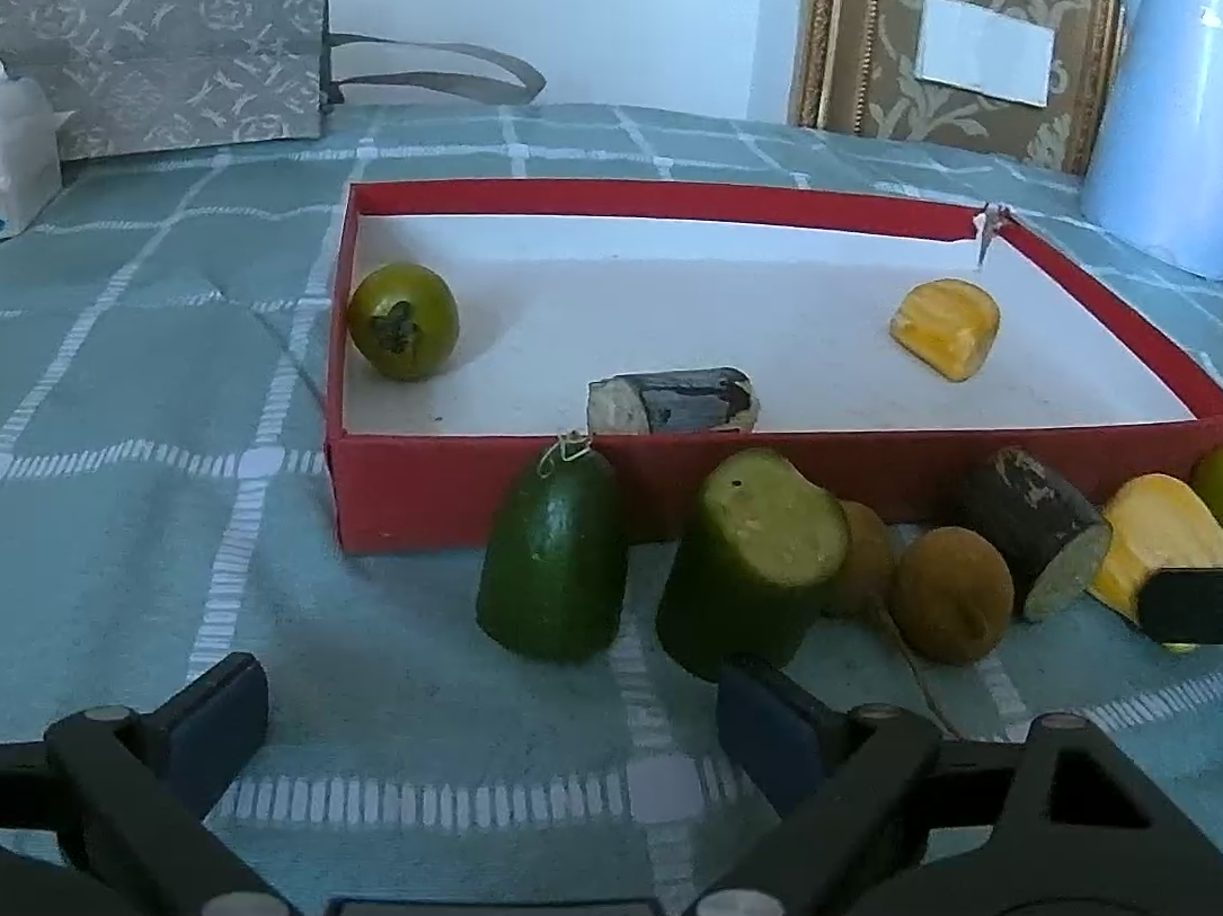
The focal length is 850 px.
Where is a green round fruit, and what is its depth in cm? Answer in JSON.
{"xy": [405, 311], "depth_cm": 24.5}
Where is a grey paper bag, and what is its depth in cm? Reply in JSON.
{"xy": [161, 56], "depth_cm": 45.6}
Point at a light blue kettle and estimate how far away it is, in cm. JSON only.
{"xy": [1176, 174], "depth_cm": 45.6}
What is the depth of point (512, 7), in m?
0.73
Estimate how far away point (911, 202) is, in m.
0.36
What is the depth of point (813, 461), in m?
0.19
